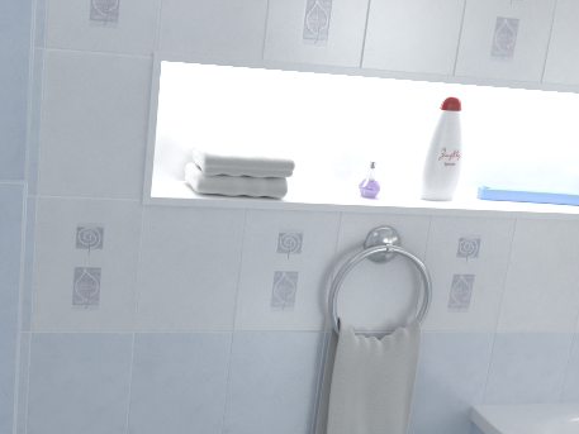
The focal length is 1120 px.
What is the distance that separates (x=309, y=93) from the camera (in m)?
2.95

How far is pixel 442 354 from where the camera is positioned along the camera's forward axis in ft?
10.0

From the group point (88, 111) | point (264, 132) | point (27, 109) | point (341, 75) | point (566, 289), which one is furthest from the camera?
point (566, 289)

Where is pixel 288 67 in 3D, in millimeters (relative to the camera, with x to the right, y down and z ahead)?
(-4, -351, 2707)

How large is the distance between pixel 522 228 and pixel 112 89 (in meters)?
1.17

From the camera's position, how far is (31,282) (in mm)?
2625

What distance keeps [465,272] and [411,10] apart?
709 mm

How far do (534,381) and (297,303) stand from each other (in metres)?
0.78

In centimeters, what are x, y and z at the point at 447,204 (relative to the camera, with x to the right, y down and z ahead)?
(42, -3, 300)

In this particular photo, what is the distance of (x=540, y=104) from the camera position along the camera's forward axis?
3.19 m

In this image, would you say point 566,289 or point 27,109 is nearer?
point 27,109

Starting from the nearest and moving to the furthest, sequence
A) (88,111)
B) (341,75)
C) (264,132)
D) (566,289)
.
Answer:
(88,111), (341,75), (264,132), (566,289)

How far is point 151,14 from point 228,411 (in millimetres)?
1021

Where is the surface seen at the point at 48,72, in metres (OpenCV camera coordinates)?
(-0.54, -0.32, 2.53)

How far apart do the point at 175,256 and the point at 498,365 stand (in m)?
1.00

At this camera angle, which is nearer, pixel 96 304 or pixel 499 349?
pixel 96 304

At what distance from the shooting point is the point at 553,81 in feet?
9.73

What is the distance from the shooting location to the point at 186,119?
286 centimetres

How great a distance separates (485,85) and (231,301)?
2.76ft

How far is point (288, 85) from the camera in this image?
9.61 feet

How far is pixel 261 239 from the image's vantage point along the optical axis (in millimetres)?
2798

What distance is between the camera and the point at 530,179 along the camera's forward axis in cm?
324

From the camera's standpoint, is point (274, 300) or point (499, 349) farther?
point (499, 349)
